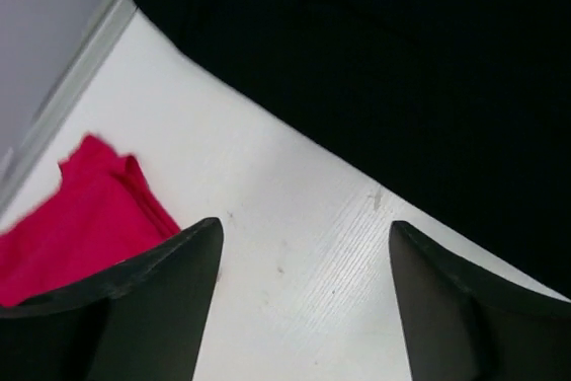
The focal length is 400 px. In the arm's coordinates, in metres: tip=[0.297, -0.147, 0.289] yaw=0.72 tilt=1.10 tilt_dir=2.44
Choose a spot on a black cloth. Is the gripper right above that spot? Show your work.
Black cloth: at (480, 89)
Where the gripper would land: (387, 248)
Error right in the image ~ 0.099 m
Error up in the image ~ 0.158 m
Image right, in the arm's axes = (cos(yaw), sin(yaw)) = (cos(0.72), sin(0.72)) = (0.752, 0.659)
Image up, in the arm's axes = (-sin(yaw), cos(yaw)) = (-0.659, 0.752)
Move = error right * image right + error up * image up = 0.099 * (0.752, 0.659) + 0.158 * (-0.659, 0.752) = (-0.030, 0.184) m
Goal = tip + move = (0.297, -0.147) + (-0.030, 0.184) = (0.267, 0.037) m
Distance to move = sqrt((-0.030)**2 + 0.184**2) = 0.186 m
Lined up (within 0.02 m)? 0.186 >= 0.02, so no
